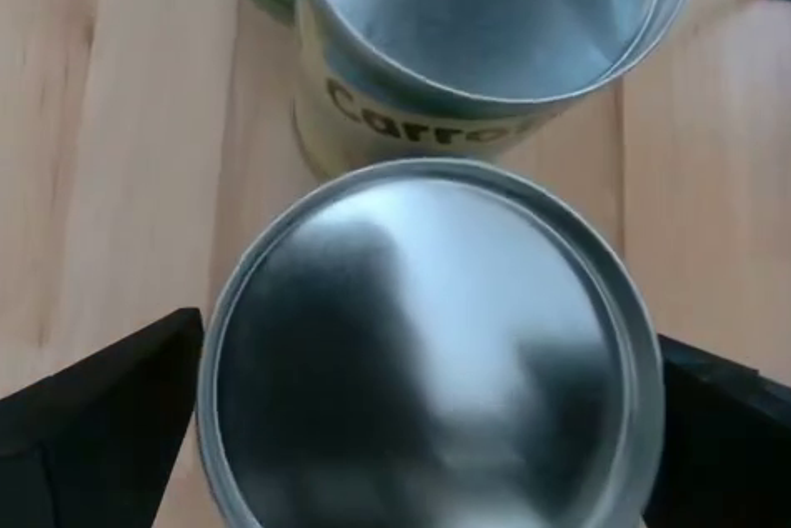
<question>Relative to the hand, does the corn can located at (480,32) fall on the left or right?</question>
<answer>right</answer>
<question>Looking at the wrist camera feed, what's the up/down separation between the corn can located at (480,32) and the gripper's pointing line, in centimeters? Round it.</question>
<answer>up 6 cm</answer>
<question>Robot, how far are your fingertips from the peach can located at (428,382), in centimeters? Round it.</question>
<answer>around 3 cm</answer>
